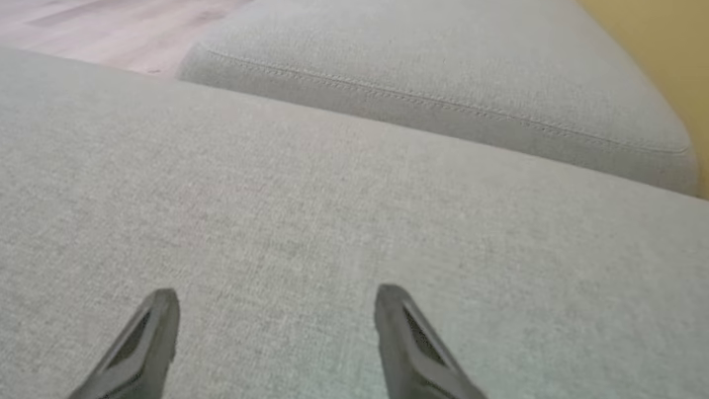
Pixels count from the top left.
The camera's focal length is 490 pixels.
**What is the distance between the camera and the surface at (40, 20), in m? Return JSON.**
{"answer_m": 1.588}

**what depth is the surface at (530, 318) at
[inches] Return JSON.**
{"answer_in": 6.7}

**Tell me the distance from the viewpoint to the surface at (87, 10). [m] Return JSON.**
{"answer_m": 1.750}

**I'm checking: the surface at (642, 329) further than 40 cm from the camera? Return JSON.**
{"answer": false}

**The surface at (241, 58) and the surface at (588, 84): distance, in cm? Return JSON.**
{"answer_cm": 35.8}

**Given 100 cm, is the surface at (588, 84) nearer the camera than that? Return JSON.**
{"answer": true}

